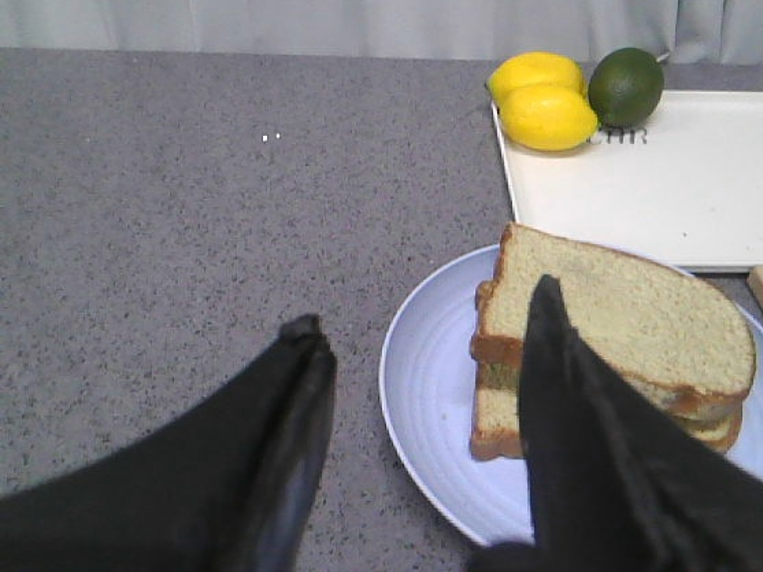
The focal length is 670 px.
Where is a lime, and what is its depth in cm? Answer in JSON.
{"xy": [625, 91], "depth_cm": 59.5}
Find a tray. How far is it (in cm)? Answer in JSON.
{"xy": [732, 181], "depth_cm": 56.5}
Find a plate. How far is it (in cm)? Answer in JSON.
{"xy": [428, 366], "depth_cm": 38.4}
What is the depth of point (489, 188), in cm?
54.7
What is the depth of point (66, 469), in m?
0.335
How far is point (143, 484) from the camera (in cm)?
6.6
